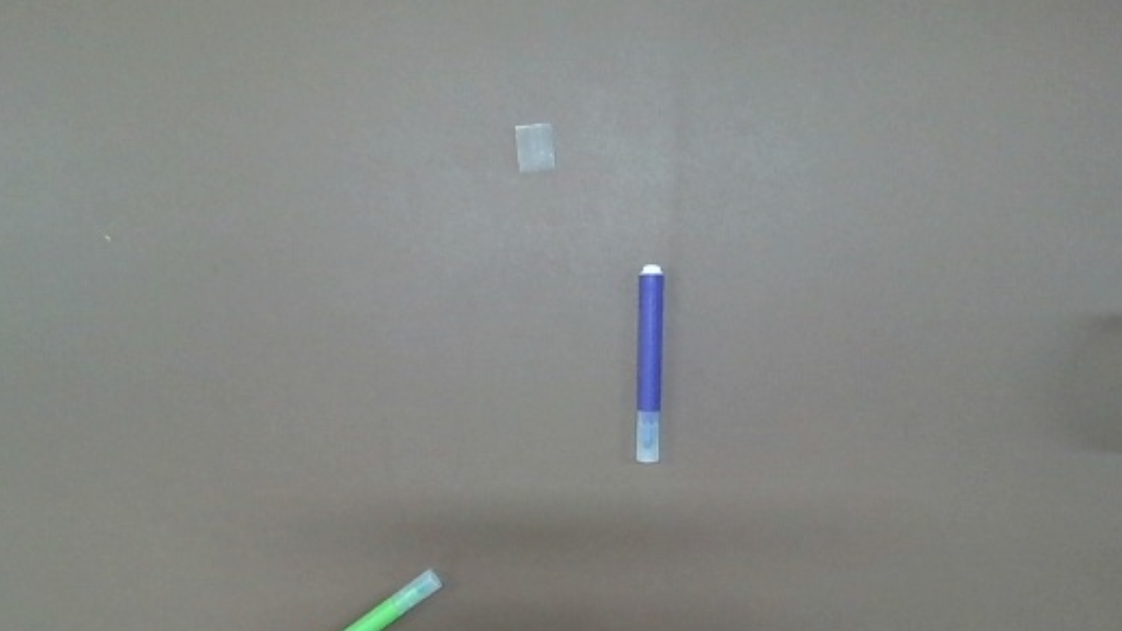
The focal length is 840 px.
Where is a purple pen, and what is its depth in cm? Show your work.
Pixel: (653, 276)
Edges: (647, 463), (651, 265)
Span in pixels = √((651 − 647)² + (463 − 265)²) = 198 px
True span ≈ 13.3 cm
Distance = focal length × true span / span in pixels = 840 × 13.3 / 198 = 56.4 cm
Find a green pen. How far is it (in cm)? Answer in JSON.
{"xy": [382, 616], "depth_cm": 60.3}
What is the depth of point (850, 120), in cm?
54.0
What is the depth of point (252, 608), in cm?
61.8
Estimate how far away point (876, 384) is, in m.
0.567
